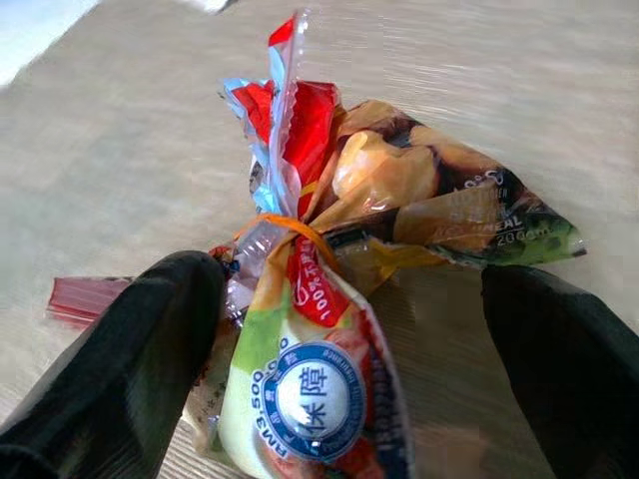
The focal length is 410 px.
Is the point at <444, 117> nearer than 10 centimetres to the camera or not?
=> no
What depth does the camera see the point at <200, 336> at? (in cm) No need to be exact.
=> 9
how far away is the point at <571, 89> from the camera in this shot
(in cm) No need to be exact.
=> 16
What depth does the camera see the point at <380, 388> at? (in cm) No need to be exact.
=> 7
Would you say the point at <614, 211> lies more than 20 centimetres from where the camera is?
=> no
